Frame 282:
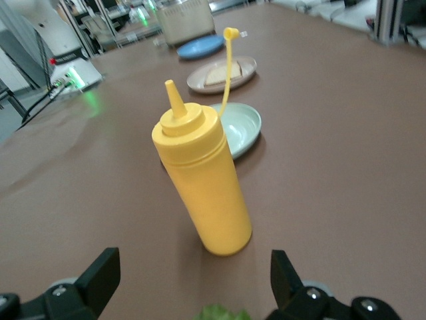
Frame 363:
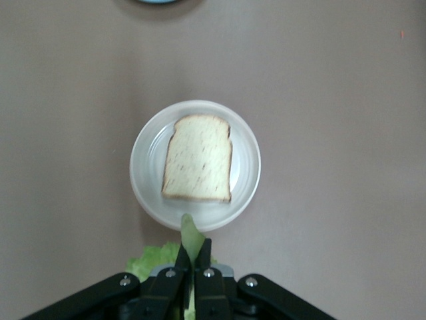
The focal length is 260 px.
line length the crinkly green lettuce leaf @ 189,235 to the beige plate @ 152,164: 26.6 cm
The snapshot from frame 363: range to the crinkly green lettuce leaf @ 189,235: 15.5 cm
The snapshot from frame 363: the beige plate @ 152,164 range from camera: 40.5 cm
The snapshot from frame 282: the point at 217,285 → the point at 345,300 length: 12.2 cm
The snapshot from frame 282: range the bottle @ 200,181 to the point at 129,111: 59.4 cm
